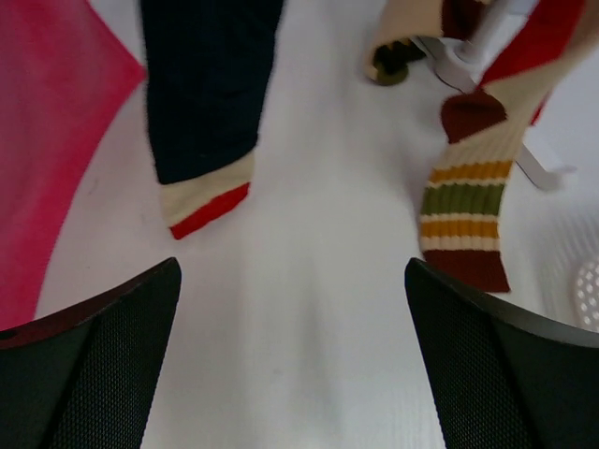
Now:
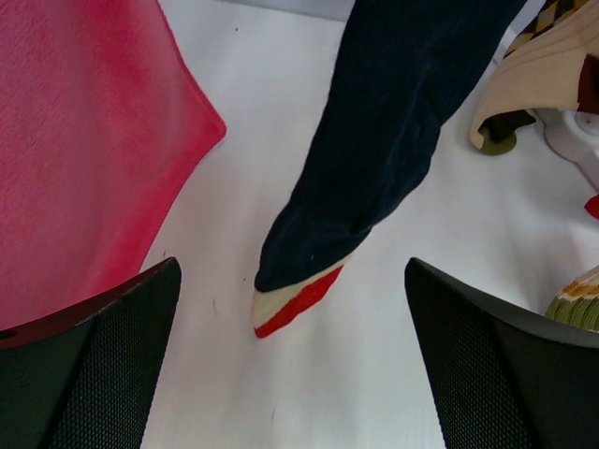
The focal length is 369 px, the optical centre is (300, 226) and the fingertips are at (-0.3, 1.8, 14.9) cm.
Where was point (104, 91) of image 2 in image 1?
[15, 26]
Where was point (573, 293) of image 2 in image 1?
[434, 180]
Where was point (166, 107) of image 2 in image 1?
[81, 47]
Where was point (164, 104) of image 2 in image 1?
[78, 44]
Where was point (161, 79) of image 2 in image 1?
[72, 20]
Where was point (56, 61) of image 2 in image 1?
out of view
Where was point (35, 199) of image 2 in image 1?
out of view
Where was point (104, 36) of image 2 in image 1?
out of view
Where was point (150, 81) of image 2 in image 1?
[60, 21]
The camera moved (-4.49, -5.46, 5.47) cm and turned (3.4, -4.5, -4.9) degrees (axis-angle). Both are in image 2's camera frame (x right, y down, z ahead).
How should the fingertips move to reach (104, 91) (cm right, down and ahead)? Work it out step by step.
Match in image 1: (15, 26)
Lens distortion: small
Corrected for the turn = (15, 26) rotated by (-3.4, 4.5, 4.9) degrees = (82, 43)
Parallax in y = 43 - 91 = -48 px
Pixels from centre = 43 - 226 = -183 px
Depth = (focal length * move down - pixels from centre * move ahead) / parallax = (369 * (-5.46) - (-183) * 5.47) / (-48) = (-2014.74 - (-1001.01)) / (-48) = -1013.73 / (-48) = 21.1 cm
Right of the camera ≈ -11.4 cm
Down from the camera ≈ -7.8 cm
From the fingertips = (right, down, depth) - fingertips = (-11.4, -7.8, 21.1) - (-0.3, 1.8, 14.9) = (-11.1, -9.6, 6.2) cm
If I closed now, would that point be between the fingertips? no
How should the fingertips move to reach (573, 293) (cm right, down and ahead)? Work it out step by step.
Match in image 1: (434, 180)
Lens distortion: small
Corrected for the turn = (434, 180) rotated by (-3.4, 4.5, 4.9) degrees = (470, 214)
Parallax in x = 470 - 573 = -103 px
Pixels from centre = 470 - 300 = 170 px
Depth = (focal length * move right - pixels from centre * move ahead) / parallax = (369 * (-4.49) - 170 * 5.47) / (-103) = (-1656.81 - 929.9) / (-103) = -2586.71 / (-103) = 25.1 cm
Right of the camera ≈ 18.9 cm
Down from the camera ≈ 4.6 cm
From the fingertips = (right, down, depth) - fingertips = (18.9, 4.6, 25.1) - (-0.3, 1.8, 14.9) = (19.2, 2.8, 10.2) cm
If I closed now, would that point be between the fingertips? no
